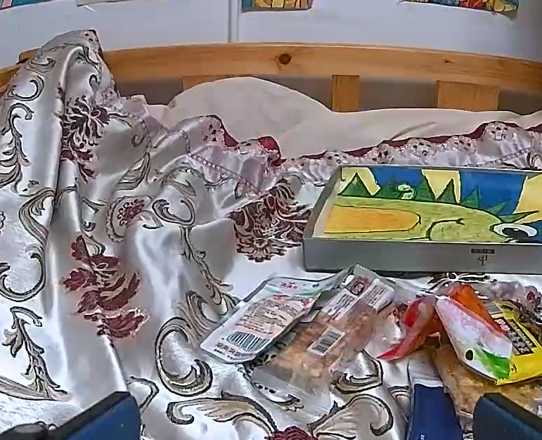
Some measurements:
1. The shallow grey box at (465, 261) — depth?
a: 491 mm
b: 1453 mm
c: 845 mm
a
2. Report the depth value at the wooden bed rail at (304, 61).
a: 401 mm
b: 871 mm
b
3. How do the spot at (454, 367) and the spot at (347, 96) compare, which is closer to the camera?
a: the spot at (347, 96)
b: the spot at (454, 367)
b
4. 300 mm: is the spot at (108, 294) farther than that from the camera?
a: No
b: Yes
b
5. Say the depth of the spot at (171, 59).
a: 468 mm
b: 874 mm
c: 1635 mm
b
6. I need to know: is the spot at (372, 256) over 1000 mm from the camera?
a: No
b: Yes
a
